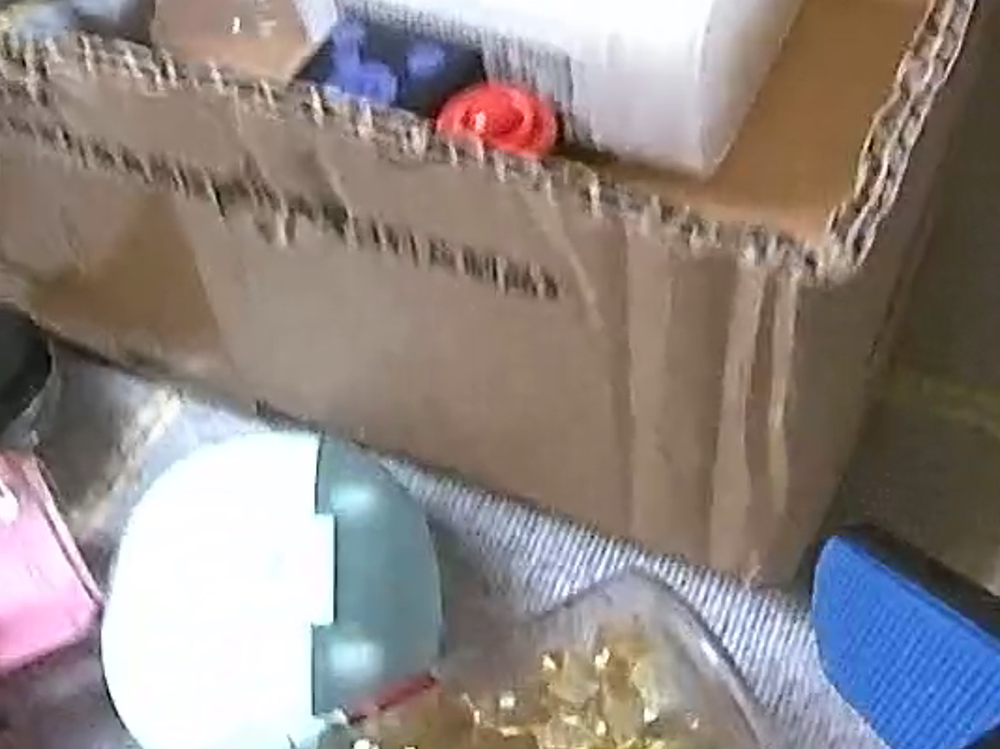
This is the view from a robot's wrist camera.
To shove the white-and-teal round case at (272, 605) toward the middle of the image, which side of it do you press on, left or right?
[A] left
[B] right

A

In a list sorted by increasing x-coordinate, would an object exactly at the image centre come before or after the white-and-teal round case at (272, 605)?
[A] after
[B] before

A

